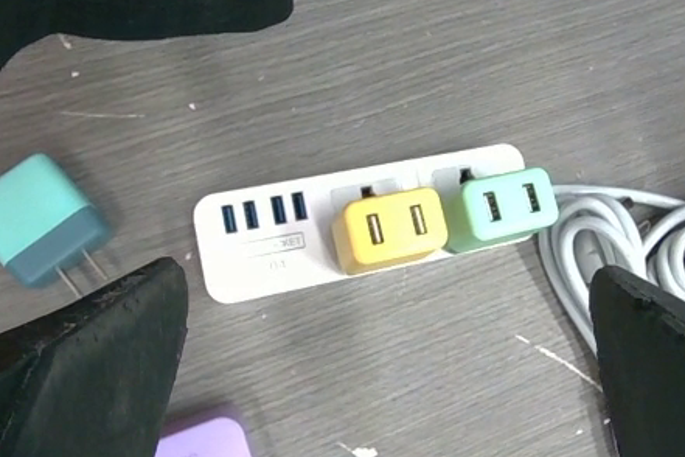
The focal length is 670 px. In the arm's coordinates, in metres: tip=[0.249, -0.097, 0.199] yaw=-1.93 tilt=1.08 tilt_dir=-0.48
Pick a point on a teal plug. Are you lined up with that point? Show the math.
Teal plug: at (500, 210)
Going straight down, the gripper lands at: (307, 301)
Error right in the image ≈ 0.071 m
Error up in the image ≈ 0.035 m
Image right, in the arm's axes = (cos(yaw), sin(yaw)) = (cos(-1.93), sin(-1.93)) = (-0.352, -0.936)
Image up, in the arm's axes = (-sin(yaw), cos(yaw)) = (0.936, -0.352)
Move = error right × image right + error up × image up = 0.071 × (-0.352, -0.936) + 0.035 × (0.936, -0.352) = (0.008, -0.079) m
Target = tip + move = (0.249, -0.097) + (0.008, -0.079) = (0.257, -0.176) m
Length of the move = √(0.008² + (-0.079)²) = 0.079 m
Lined up (within 0.02 m)? 0.079 ≥ 0.02, so no
